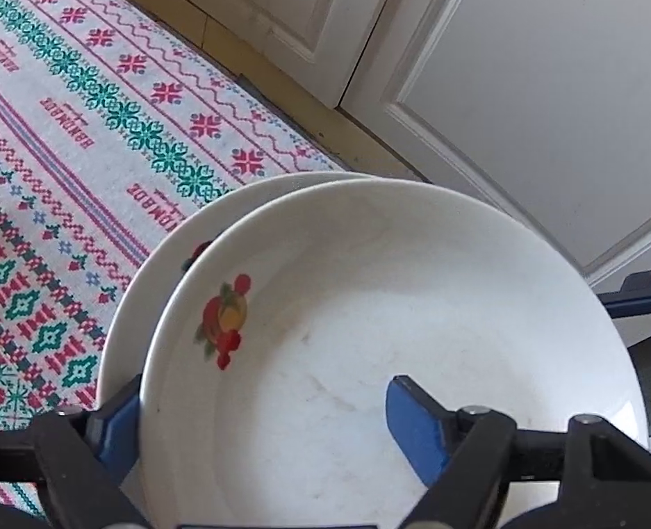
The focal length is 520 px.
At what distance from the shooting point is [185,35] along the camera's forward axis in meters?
0.998

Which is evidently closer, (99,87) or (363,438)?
(363,438)

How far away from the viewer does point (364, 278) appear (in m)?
0.184

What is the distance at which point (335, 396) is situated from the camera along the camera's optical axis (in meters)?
0.167

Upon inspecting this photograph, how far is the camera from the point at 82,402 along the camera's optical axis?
0.552ft

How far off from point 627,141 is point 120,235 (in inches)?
25.15

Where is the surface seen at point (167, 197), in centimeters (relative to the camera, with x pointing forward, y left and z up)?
(21.7, 6.8, 2.9)

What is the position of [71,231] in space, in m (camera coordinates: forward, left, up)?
(0.196, 0.104, 0.014)

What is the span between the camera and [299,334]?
170mm

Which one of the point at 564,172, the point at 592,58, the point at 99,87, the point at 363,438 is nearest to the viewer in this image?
the point at 363,438

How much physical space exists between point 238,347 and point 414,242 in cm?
7.5

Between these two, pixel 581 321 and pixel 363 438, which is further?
pixel 581 321

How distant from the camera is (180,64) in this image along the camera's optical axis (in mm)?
253

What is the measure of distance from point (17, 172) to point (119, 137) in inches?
2.03

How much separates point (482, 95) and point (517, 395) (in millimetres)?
609

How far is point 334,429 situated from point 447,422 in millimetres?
54

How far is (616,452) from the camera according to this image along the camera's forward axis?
82 mm

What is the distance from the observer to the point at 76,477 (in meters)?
0.070

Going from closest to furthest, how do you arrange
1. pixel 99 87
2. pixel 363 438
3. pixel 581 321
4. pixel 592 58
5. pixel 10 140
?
pixel 363 438 → pixel 581 321 → pixel 10 140 → pixel 99 87 → pixel 592 58

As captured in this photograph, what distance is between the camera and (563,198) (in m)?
0.718

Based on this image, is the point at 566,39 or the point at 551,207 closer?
the point at 566,39

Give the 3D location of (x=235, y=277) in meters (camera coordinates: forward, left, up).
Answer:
(0.155, 0.027, -0.004)

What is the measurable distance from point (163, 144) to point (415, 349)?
145 mm
